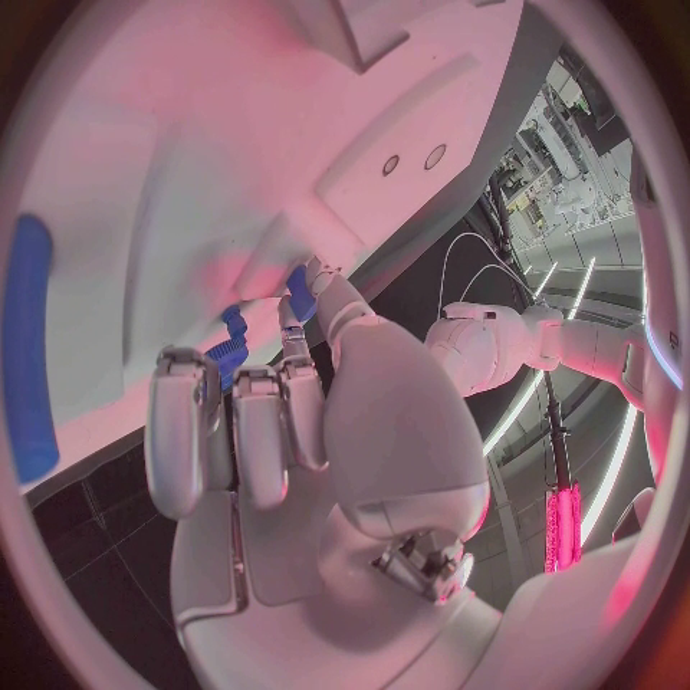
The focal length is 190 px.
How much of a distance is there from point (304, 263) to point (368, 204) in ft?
0.188

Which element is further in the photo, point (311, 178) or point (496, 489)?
point (496, 489)

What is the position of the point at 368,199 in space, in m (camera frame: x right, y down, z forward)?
(0.020, -0.079, 0.118)

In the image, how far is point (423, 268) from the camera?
2.018 ft

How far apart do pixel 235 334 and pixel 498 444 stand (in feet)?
11.032

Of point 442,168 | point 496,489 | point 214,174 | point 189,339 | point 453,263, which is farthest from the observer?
point 496,489

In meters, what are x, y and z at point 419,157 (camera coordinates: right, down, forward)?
(0.055, -0.103, 0.104)

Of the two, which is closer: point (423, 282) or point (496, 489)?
point (423, 282)

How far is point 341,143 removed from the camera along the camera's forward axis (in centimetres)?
7.1

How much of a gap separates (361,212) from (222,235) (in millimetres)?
95

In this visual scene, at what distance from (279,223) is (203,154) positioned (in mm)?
52

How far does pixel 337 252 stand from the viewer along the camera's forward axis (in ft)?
0.520

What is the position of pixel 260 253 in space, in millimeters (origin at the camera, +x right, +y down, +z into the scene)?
(-43, -40, 99)

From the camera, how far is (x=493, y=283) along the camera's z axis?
627mm

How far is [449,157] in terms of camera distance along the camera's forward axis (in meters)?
0.124

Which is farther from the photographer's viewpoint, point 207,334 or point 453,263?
point 453,263

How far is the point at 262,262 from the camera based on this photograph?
0.343 feet

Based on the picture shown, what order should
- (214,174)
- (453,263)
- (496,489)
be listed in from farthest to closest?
(496,489)
(453,263)
(214,174)

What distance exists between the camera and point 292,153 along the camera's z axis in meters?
0.062

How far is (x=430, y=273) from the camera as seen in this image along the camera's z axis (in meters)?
0.616

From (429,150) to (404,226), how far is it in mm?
125

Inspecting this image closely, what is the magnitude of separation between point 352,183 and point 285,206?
40 mm

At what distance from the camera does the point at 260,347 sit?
237mm
